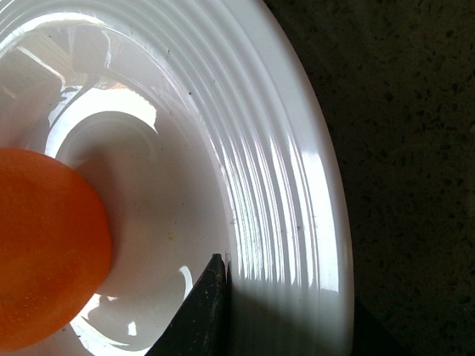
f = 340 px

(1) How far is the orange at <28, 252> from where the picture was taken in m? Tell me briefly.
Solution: About 0.106m from the camera.
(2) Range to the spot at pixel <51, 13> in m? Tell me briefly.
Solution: Approximately 0.109m.
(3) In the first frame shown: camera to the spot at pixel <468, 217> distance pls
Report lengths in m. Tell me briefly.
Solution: 0.089m, roughly.
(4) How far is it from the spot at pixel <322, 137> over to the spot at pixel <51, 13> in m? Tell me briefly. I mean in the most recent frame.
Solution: Best guess: 0.098m.
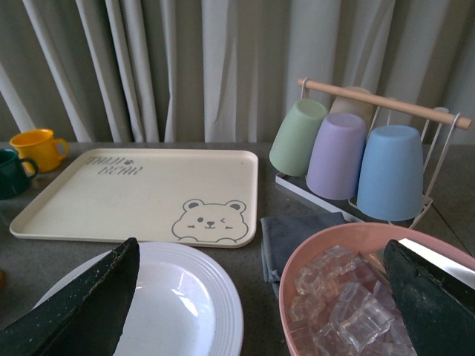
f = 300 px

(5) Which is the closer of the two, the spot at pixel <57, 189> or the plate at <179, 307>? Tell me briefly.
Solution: Going with the plate at <179, 307>.
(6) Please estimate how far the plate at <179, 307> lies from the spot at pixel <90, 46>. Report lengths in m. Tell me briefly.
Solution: Approximately 0.513m.
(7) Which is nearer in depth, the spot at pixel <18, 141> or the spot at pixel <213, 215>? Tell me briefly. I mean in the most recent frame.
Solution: The spot at pixel <213, 215> is the nearer one.
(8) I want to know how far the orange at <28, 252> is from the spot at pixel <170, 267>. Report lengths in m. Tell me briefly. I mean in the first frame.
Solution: About 0.046m, straight-line.
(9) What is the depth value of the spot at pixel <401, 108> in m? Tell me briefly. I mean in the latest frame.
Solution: Approximately 0.390m.
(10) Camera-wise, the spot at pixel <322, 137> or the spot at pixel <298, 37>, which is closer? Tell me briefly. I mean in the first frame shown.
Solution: I'd say the spot at pixel <322, 137>.
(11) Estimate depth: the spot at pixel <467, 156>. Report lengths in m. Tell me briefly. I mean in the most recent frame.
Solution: It's 0.621m away.
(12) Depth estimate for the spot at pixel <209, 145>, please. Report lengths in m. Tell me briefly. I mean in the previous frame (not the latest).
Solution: Close to 0.085m.
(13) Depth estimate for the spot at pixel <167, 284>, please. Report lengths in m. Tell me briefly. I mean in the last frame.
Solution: It's about 0.347m away.
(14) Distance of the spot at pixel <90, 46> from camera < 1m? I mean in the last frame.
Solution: yes
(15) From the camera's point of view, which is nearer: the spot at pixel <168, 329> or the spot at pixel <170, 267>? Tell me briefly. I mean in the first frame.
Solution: Pretty sure it's the spot at pixel <168, 329>.
